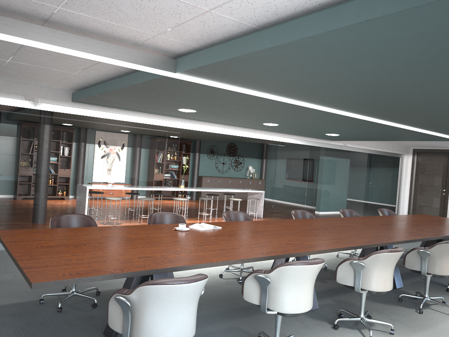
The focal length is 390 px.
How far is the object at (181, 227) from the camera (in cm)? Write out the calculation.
Opposite edges: (173, 228), (189, 229)
True size ~ 14.8 cm
Size in pixels = sqrt((189 - 173)**2 + (229 - 228)**2) = 16 px
Depth = focal length * true size / size in pixels = 390 * 14.8 / 16 = 360.8 cm
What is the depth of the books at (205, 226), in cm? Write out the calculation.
Opposite edges: (188, 226), (221, 227)
True size ~ 31.8 cm
Size in pixels = sqrt((221 - 188)**2 + (227 - 226)**2) = 33 px
Depth = focal length * true size / size in pixels = 390 * 31.8 / 33 = 375.8 cm
